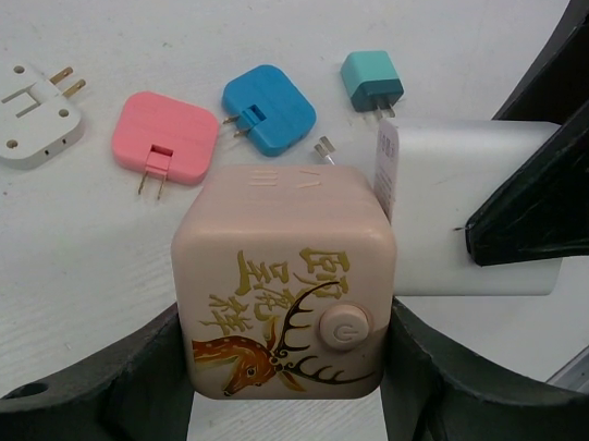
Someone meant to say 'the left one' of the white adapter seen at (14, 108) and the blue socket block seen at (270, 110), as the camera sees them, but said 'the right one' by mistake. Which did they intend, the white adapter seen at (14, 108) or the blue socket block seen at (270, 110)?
the white adapter
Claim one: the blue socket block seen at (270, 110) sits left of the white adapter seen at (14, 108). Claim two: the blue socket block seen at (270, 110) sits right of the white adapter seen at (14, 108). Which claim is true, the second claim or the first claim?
the second claim
